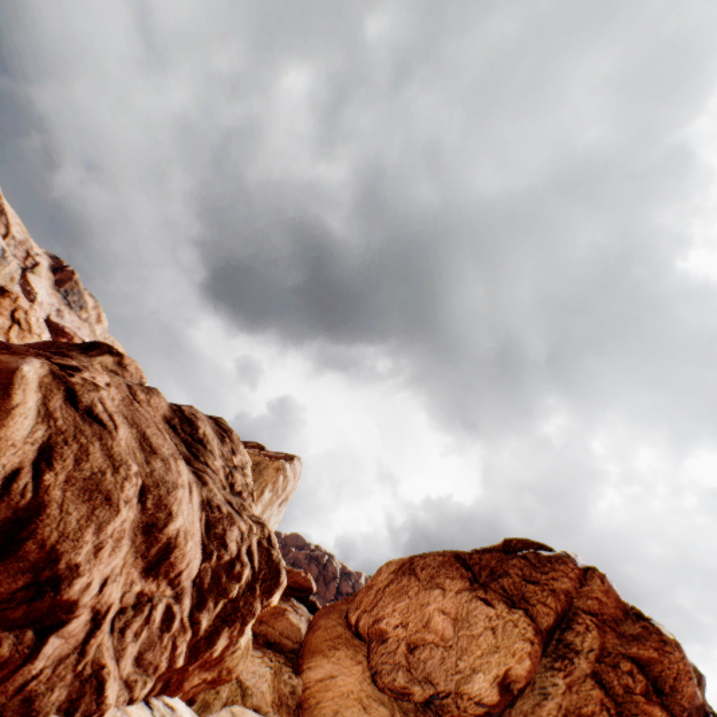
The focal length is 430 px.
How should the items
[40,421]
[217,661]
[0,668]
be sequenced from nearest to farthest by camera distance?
[0,668]
[40,421]
[217,661]

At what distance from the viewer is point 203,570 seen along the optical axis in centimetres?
1493

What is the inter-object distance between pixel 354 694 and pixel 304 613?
1353 cm

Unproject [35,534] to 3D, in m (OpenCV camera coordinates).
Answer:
(-7.25, 3.99, 9.38)

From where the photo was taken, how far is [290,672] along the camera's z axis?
29.1m

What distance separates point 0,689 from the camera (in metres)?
8.67

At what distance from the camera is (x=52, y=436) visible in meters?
10.9

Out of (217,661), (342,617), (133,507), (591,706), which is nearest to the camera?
(133,507)

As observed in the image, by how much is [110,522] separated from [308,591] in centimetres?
3726

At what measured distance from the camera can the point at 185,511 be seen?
14273 millimetres

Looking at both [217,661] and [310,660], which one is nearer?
[217,661]

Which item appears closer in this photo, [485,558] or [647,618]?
[647,618]

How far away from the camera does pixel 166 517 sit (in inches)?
520

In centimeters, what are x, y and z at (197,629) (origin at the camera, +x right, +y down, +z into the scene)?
(-553, 937, 1415)

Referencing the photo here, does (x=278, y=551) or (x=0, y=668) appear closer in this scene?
(x=0, y=668)

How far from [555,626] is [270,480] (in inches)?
887

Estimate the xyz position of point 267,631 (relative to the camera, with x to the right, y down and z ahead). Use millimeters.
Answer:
(-7825, 23619, 35291)

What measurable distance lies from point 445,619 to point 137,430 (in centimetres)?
2363

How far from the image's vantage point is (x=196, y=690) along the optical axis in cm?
1856

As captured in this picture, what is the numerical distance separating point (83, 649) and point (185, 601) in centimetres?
398

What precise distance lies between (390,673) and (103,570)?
77.9 feet

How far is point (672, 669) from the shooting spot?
22410 mm

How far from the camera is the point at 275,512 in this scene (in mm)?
37747
